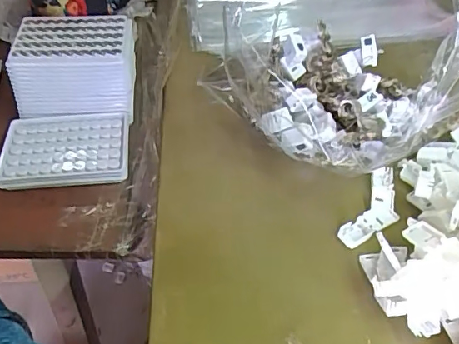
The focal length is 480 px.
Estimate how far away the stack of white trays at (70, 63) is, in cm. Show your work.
Endpoints: (5, 67), (135, 67)
Real size ≈ 15.1 cm
Apparent size = 135 - 5 = 130 px
Distance from the camera = focal length · real size / apparent size = 480 · 15.1 / 130 = 55.8 cm
